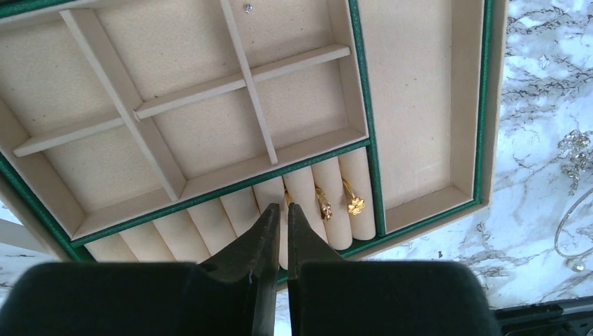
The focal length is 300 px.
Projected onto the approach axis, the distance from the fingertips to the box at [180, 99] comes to 0.019 m.
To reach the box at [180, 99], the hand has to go left.
